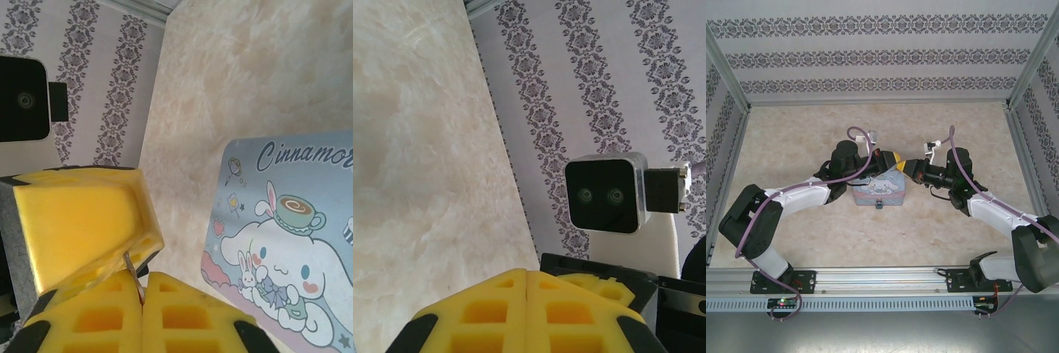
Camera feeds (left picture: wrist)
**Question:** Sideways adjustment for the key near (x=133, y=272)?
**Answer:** For the key near (x=133, y=272): 0.3 centimetres left.

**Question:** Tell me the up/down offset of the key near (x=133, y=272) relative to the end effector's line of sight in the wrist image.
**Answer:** 0.8 centimetres up.

